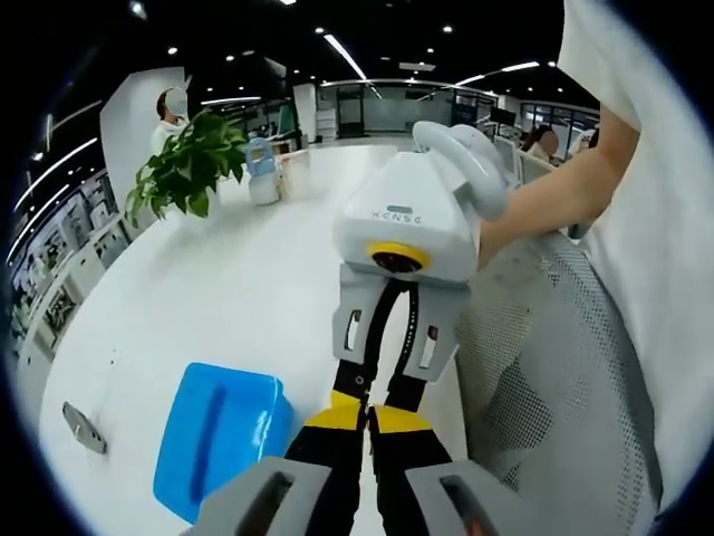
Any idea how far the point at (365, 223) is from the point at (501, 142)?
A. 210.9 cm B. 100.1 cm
A.
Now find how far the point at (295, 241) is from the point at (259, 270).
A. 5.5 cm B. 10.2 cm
B.
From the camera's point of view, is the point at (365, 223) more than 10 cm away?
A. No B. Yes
A.
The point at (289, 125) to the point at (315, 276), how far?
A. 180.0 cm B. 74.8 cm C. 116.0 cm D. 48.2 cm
A.
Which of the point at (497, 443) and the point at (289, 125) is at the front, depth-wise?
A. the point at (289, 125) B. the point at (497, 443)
B.
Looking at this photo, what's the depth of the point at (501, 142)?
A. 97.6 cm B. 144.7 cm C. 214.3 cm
B.
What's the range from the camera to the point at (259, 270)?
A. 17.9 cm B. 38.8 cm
B.
